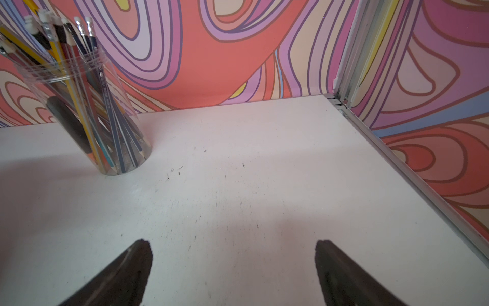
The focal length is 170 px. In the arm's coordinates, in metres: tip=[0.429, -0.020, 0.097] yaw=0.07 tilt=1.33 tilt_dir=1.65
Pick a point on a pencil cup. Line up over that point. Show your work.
Pencil cup: pixel (79, 88)
Going straight down, the gripper lands at: (241, 295)
Gap right in the image ≈ -0.176 m
Gap up in the image ≈ 0.150 m
Image right, in the arm's axes = (cos(yaw), sin(yaw)) = (cos(0.07), sin(0.07)) = (0.998, 0.070)
Image up, in the arm's axes = (-sin(yaw), cos(yaw)) = (-0.070, 0.998)
Move = gap right · image right + gap up · image up = -0.176 · (0.998, 0.070) + 0.150 · (-0.070, 0.998) = (-0.186, 0.137) m
Goal = tip + move = (0.429, -0.020) + (-0.186, 0.137) = (0.243, 0.117) m
Distance to move = √((-0.186)² + 0.137²) = 0.231 m
Lined up before the move (within 0.02 m)? 0.231 ≥ 0.02, so no
